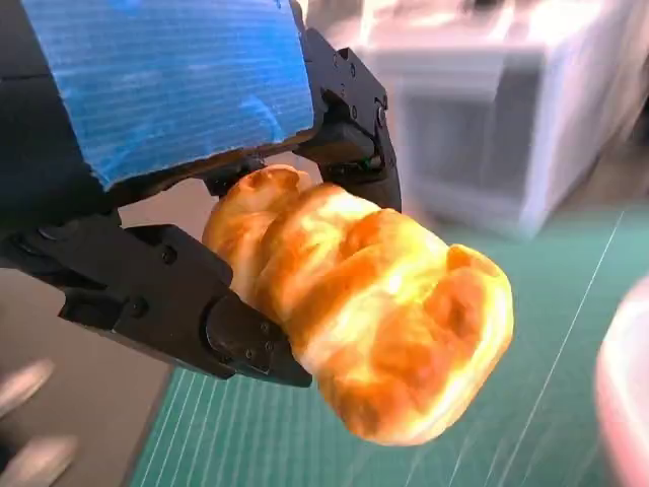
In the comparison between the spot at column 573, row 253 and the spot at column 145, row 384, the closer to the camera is the spot at column 145, row 384.
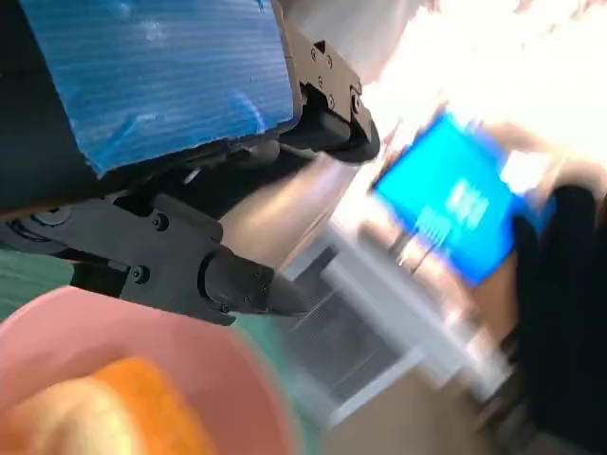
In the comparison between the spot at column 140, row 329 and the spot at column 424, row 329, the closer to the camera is the spot at column 140, row 329.
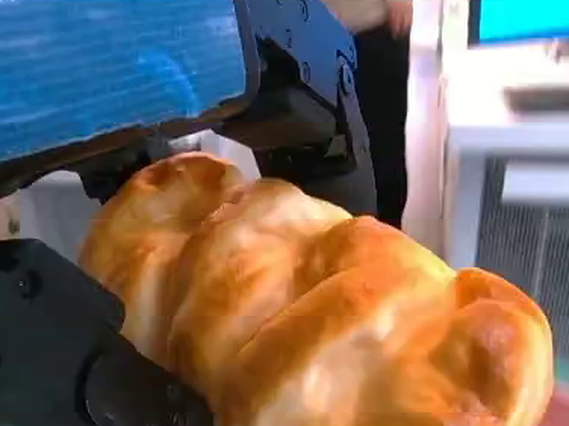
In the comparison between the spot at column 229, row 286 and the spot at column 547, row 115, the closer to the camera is the spot at column 229, row 286.
